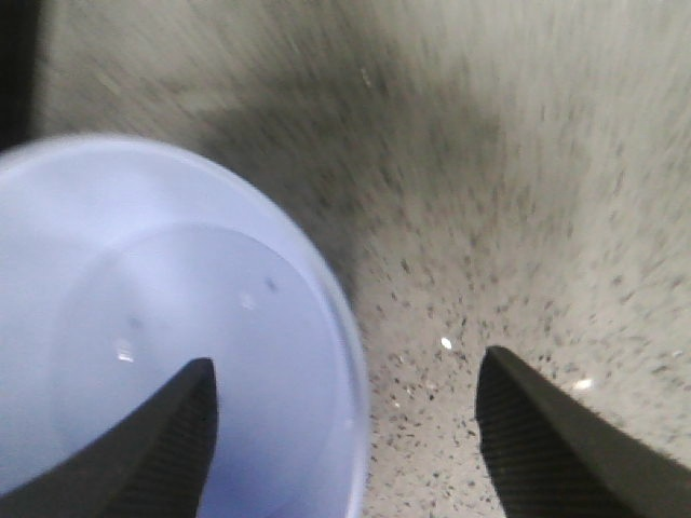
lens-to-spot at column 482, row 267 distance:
192 mm
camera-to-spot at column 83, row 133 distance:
229 mm
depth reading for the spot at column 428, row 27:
203 mm
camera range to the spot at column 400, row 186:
200 mm
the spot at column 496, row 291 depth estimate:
190 mm
